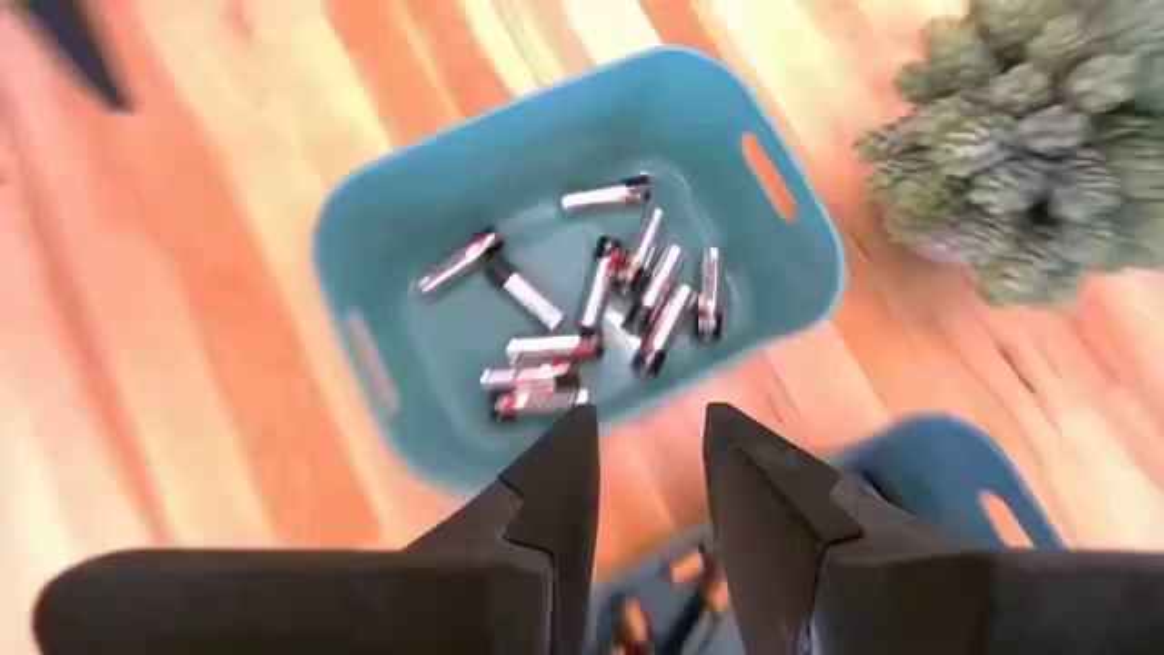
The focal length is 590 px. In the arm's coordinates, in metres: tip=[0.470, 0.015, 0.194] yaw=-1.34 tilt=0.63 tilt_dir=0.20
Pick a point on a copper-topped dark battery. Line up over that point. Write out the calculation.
Copper-topped dark battery: pixel (664, 272)
Going straight down, the gripper lands at: (600, 475)
Offset right in the image: about 0.034 m
Offset up in the image: about 0.107 m
Image right, in the arm's axes = (cos(yaw), sin(yaw)) = (cos(-1.34), sin(-1.34)) = (0.229, -0.973)
Image up, in the arm's axes = (-sin(yaw), cos(yaw)) = (0.973, 0.229)
Move = offset right * image right + offset up * image up = 0.034 * (0.229, -0.973) + 0.107 * (0.973, 0.229) = (0.112, -0.009) m
Target = tip + move = (0.470, 0.015) + (0.112, -0.009) = (0.582, 0.006) m
Length of the move = sqrt(0.112^2 + (-0.009)^2) = 0.112 m
Lined up before the move (within 0.02 m)? 0.112 >= 0.02, so no
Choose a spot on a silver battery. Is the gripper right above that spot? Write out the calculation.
Silver battery: pixel (624, 193)
Going straight down, the gripper lands at: (600, 475)
Offset right in the image: about 0.012 m
Offset up in the image: about 0.149 m
Image right, in the arm's axes = (cos(yaw), sin(yaw)) = (cos(-1.34), sin(-1.34)) = (0.229, -0.973)
Image up, in the arm's axes = (-sin(yaw), cos(yaw)) = (0.973, 0.229)
Move = offset right * image right + offset up * image up = 0.012 * (0.229, -0.973) + 0.149 * (0.973, 0.229) = (0.148, 0.022) m
Target = tip + move = (0.470, 0.015) + (0.148, 0.022) = (0.618, 0.037) m
Length of the move = sqrt(0.148^2 + 0.022^2) = 0.150 m
Lined up (within 0.02 m)? 0.150 >= 0.02, so no
